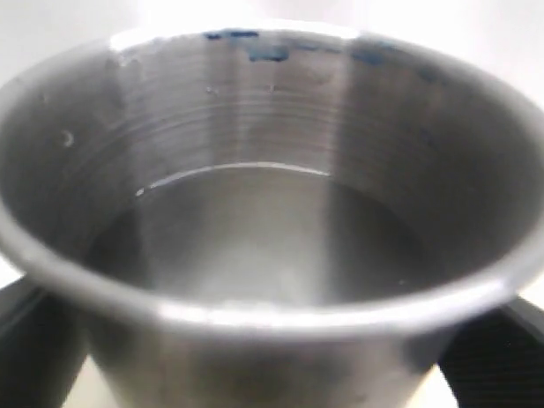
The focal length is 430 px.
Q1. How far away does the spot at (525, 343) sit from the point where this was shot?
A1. The spot at (525, 343) sits about 74 millimeters away.

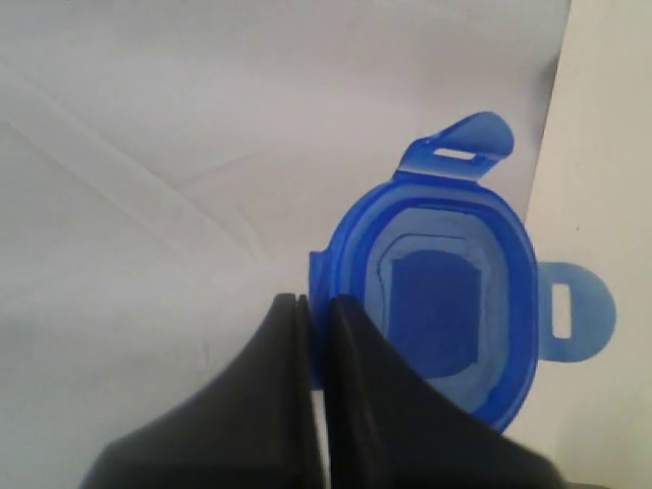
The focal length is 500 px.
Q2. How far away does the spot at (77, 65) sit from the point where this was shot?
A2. The spot at (77, 65) sits about 321 millimeters away.

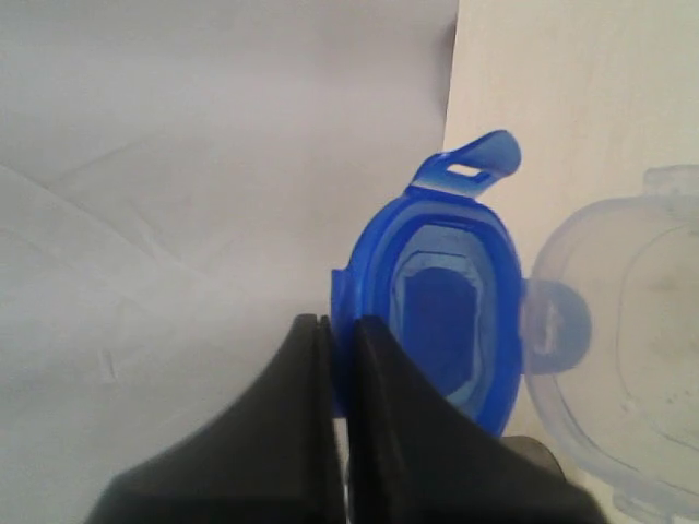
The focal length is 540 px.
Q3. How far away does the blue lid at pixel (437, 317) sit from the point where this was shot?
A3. The blue lid at pixel (437, 317) sits about 159 millimeters away.

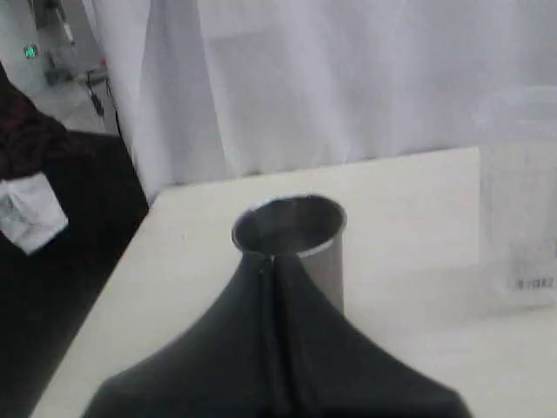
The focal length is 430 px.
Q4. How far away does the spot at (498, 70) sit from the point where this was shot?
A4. The spot at (498, 70) sits about 617 millimeters away.

